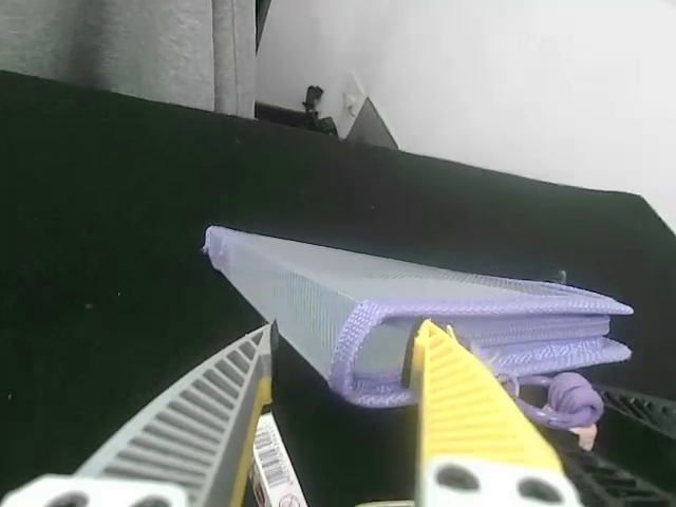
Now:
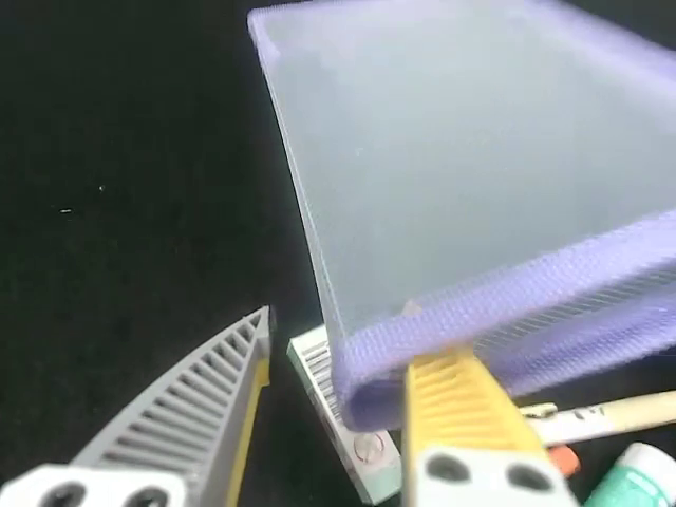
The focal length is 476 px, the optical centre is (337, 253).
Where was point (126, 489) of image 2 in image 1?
on the gripper
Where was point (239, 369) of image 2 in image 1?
on the gripper
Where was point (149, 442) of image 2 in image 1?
on the gripper
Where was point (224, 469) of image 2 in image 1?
on the gripper
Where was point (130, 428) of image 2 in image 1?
on the gripper
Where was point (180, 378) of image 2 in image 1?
on the gripper
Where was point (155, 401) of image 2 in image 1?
on the gripper
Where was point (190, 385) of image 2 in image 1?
on the gripper
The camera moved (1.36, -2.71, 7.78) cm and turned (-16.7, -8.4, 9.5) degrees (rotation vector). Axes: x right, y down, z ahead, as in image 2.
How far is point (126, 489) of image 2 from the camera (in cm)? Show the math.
Match in image 1: it moves with the camera, so can't triangulate
Depth by eye ≈ 7.0 cm
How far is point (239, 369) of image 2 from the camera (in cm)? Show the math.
Match in image 1: it moves with the camera, so can't triangulate
Depth by eye ≈ 11.1 cm
